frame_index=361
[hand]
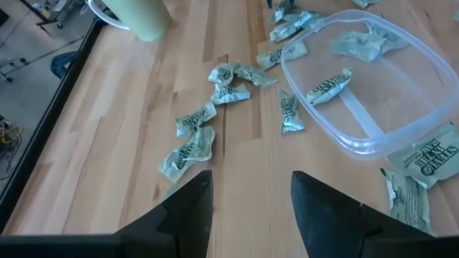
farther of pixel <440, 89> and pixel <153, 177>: pixel <153, 177>
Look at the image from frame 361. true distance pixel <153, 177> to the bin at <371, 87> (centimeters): 25.1
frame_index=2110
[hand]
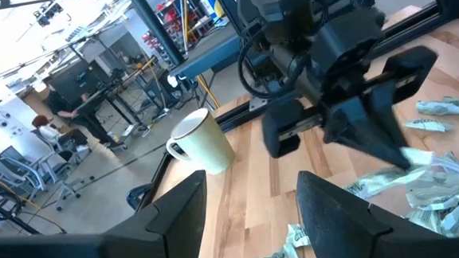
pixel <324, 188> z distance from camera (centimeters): 8.6
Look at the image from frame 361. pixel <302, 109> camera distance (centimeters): 26.4
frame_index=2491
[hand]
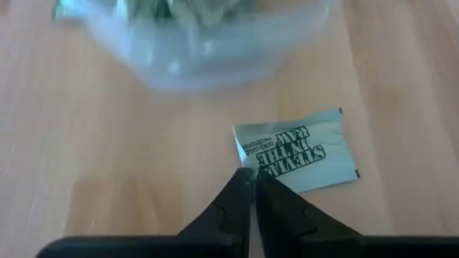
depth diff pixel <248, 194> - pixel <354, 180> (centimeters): -2.3
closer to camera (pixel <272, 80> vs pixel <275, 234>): pixel <275, 234>
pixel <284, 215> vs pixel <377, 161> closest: pixel <284, 215>
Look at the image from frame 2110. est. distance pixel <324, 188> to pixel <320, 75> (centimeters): 18.6
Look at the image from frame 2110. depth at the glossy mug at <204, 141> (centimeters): 50.4
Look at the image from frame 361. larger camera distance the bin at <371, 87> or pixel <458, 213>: bin at <371, 87>
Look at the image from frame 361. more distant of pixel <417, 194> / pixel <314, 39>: pixel <314, 39>
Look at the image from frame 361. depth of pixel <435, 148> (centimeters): 19.1
